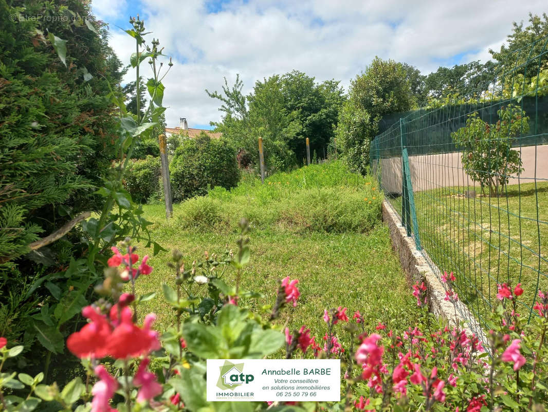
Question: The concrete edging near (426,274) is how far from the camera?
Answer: 477.8 cm.

